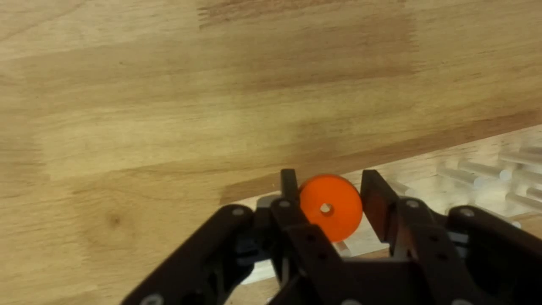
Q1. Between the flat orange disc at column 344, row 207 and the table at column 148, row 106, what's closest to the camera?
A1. flat orange disc

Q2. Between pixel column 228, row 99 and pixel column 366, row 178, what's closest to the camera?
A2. pixel column 366, row 178

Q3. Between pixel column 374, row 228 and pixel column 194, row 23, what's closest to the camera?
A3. pixel column 374, row 228

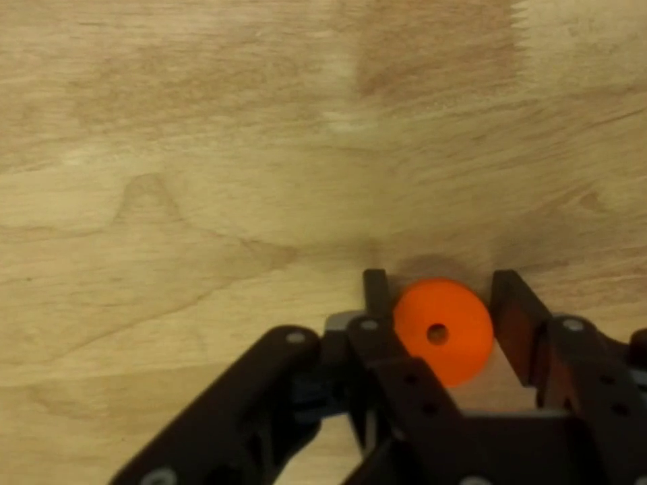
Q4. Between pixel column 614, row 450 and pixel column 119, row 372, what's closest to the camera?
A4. pixel column 614, row 450

